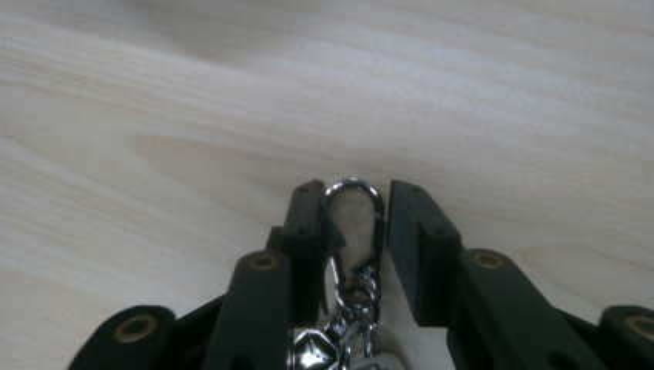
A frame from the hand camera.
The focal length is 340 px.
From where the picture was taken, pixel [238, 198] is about 12.5 centimetres away.
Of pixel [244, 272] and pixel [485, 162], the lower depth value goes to pixel [244, 272].
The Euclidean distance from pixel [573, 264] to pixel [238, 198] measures 12.1 centimetres.
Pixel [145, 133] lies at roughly 12.6 centimetres from the camera.
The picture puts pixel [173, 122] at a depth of 12.5 centimetres.
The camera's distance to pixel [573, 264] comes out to 11.5 centimetres.
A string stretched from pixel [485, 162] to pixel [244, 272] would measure 9.0 centimetres.
